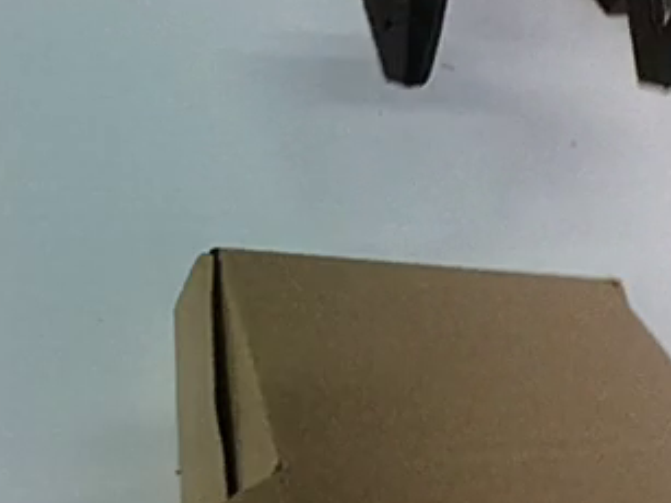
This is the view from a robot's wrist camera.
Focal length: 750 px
> What's the distance from my viewpoint to the surface at (287, 71)? (Unit: millimetres) Just the number.
359
> depth from camera for the surface at (296, 112)
(Unit: millimetres) Just the number.
348
> Could you check which is nearer to the camera, the surface at (293, 162) or the surface at (106, 401)?
surface at (106, 401)
> If I'm looking through this camera, how far away is the surface at (363, 84)? (Unit: millimetres) Just the number.
376
> I want to know how far the surface at (158, 147) is from the camera. (Unit: millimetres) Just the number.
309
> Camera distance of the surface at (57, 460)? (Unit: millimetres) Just the number.
236
